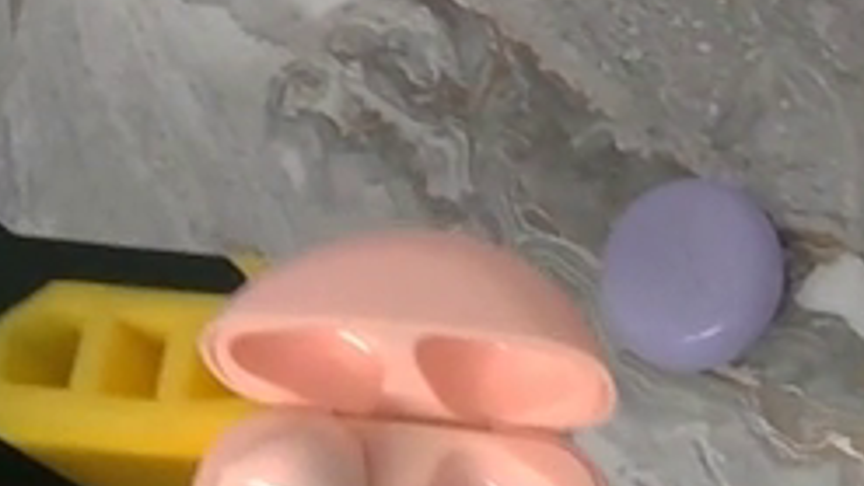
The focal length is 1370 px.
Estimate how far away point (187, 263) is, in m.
0.178
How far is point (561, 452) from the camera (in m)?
0.149
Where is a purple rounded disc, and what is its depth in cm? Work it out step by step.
Position in the image: (694, 270)
Endpoints: (679, 372), (707, 178)
Size in pixels = √((707 - 679)² + (372 - 178)²) = 196 px
Actual size ≈ 5.0 cm
Depth = focal length × actual size / size in pixels = 1370 × 5.0 / 196 = 34.9 cm
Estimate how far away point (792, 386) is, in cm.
34.0
